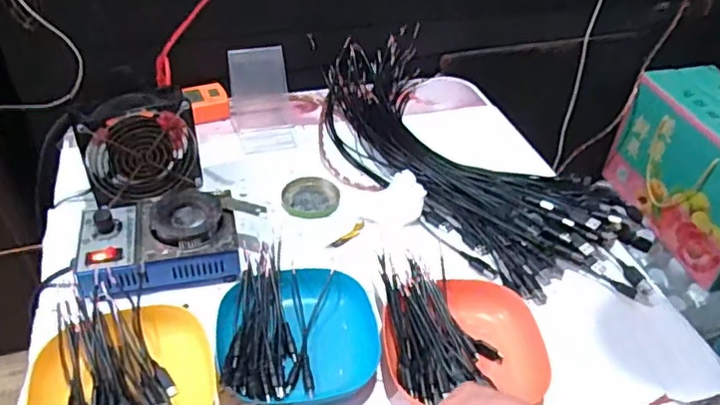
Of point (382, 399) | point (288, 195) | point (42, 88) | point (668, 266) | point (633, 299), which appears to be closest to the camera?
point (382, 399)

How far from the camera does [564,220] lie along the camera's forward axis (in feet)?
2.10

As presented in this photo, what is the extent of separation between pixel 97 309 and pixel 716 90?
1036 mm

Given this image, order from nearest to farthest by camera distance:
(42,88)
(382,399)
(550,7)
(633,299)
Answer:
1. (382,399)
2. (633,299)
3. (42,88)
4. (550,7)

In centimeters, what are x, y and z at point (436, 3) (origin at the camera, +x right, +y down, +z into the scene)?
(11.2, -29.2, 87.5)

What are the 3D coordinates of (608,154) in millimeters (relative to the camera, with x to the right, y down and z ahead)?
(493, -96, 1179)

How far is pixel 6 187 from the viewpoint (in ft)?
2.85

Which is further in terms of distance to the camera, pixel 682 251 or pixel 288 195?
pixel 682 251

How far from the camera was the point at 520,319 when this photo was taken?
1.788 feet

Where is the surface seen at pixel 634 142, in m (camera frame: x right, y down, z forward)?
(0.514, -0.113, 1.114)

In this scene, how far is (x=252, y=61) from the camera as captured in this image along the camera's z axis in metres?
0.78

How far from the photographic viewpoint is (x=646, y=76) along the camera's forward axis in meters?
1.06

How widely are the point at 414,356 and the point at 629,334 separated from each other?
0.23m

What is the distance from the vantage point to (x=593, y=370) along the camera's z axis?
54.6 cm

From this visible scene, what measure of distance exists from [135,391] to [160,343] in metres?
0.05

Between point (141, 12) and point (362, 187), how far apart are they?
360 millimetres

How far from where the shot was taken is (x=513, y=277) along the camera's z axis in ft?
1.99

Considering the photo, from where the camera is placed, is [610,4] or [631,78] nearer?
[610,4]

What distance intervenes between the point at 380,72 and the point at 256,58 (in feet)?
0.64

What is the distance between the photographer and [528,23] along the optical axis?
3.017ft

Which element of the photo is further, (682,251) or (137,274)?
(682,251)

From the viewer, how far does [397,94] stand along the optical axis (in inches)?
34.79

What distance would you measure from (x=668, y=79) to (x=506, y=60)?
0.31 meters
